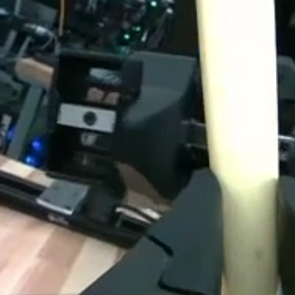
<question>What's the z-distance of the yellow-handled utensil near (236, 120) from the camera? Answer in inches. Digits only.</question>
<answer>3.9</answer>
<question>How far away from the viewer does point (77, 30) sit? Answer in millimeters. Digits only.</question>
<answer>4254</answer>
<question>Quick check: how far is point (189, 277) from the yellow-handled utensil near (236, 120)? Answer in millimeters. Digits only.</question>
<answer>42</answer>
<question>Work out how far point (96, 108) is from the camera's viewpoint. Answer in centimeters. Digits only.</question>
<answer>22.4</answer>
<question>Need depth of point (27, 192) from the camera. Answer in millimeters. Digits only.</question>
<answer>726</answer>
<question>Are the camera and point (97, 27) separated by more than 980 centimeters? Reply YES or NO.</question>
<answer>NO</answer>
